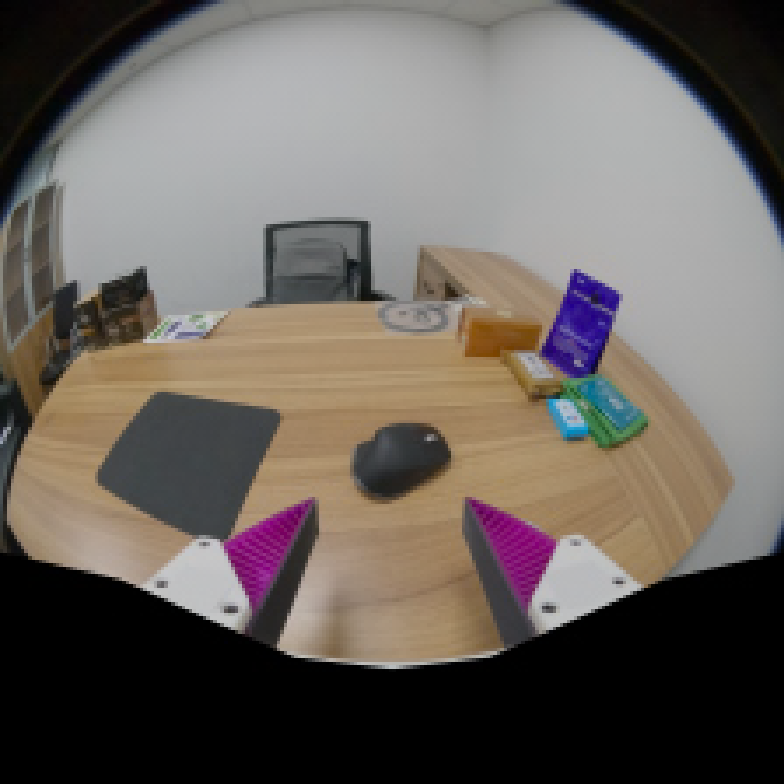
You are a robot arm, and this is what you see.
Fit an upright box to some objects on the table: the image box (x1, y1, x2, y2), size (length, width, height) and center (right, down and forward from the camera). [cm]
1. black computer mouse: [354, 424, 452, 500], [10.8, 6.2, 4.8], [1.0, 7.5, 32.7] cm

